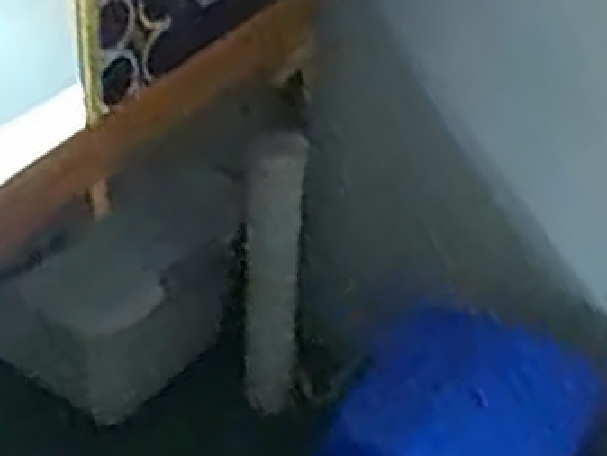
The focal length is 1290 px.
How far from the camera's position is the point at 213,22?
1525 millimetres

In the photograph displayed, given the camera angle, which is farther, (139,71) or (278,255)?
(278,255)

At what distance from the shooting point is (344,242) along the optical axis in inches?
72.17

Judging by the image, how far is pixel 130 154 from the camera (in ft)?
4.961

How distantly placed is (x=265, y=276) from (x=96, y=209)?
51.2cm

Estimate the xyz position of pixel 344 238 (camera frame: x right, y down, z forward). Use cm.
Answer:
(5.8, 1.6, 182.9)

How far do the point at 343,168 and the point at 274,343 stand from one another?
1.156 feet

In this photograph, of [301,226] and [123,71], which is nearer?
[123,71]

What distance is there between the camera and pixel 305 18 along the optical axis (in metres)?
1.602

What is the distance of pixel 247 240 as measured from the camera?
6.206 feet

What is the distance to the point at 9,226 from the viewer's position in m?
1.415

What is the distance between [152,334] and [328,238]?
32.4 cm

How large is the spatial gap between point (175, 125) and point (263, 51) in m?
0.146

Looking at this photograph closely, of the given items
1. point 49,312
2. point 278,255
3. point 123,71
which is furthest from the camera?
point 278,255

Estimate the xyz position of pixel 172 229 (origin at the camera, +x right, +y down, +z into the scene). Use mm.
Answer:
(-176, 3, 1719)

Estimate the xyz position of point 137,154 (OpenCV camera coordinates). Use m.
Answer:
(-0.197, -0.087, 1.529)

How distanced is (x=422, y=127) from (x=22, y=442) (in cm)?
84.7

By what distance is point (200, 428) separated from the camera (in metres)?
2.067

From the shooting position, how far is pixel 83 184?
4.870 feet

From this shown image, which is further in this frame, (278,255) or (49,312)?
(278,255)

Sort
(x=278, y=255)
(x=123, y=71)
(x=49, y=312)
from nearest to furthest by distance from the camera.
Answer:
1. (x=123, y=71)
2. (x=49, y=312)
3. (x=278, y=255)

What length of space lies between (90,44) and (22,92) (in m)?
0.423

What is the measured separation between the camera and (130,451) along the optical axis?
2.093 meters
